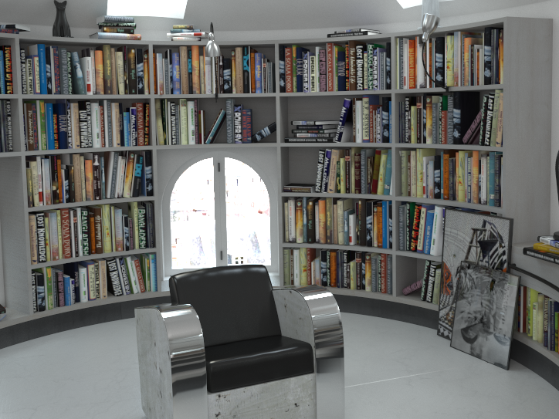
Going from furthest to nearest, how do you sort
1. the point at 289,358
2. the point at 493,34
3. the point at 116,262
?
the point at 116,262
the point at 493,34
the point at 289,358

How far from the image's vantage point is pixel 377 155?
16.2 ft

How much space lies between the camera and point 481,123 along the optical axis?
13.9ft

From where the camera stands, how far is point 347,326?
486 centimetres

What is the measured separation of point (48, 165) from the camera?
4780 millimetres

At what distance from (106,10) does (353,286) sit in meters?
2.75

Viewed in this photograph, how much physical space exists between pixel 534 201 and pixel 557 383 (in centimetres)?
110

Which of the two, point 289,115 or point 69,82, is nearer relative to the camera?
point 69,82

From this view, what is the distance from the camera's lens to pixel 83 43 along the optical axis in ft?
16.1

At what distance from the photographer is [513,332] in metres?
3.96

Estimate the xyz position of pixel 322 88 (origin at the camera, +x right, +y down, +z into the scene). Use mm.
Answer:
(319, -902, 5043)

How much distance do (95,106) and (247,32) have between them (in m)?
1.35

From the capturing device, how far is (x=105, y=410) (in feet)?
11.9

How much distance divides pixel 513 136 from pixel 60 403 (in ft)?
9.73

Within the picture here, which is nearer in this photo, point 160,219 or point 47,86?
point 47,86

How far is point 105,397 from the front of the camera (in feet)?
12.4

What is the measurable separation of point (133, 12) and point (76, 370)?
2622 mm

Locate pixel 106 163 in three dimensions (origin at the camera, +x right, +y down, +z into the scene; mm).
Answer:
(-1291, -342, 5158)

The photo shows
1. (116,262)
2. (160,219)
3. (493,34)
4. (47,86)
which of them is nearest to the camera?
(493,34)

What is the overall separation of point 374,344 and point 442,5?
236 centimetres

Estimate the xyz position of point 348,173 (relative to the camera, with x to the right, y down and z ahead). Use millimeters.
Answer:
(515, -270, 5069)

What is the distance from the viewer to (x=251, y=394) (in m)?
3.07

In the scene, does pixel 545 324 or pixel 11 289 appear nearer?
pixel 545 324
